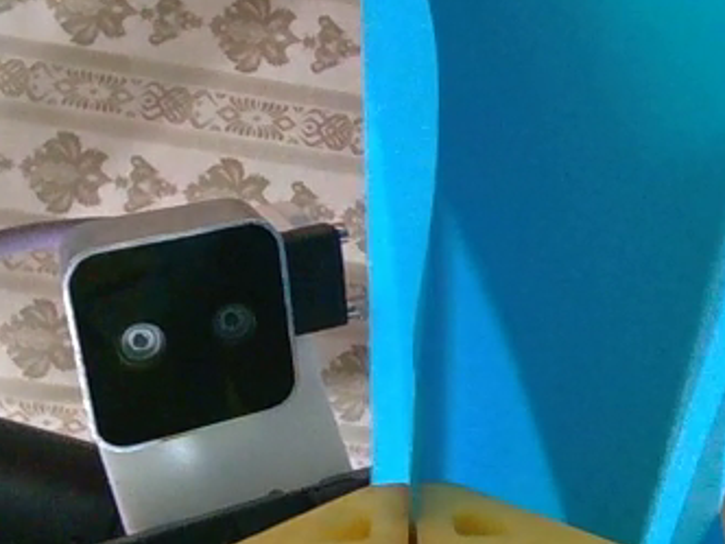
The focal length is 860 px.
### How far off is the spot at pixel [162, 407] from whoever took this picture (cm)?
18.1 centimeters

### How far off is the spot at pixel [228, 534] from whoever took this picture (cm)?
17.9 centimeters

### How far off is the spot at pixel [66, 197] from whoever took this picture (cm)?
71.7 centimeters

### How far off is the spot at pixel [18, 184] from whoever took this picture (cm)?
71.3 centimeters

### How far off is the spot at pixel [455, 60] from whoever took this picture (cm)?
12.2 centimeters

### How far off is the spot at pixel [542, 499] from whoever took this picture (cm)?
12.5 centimeters

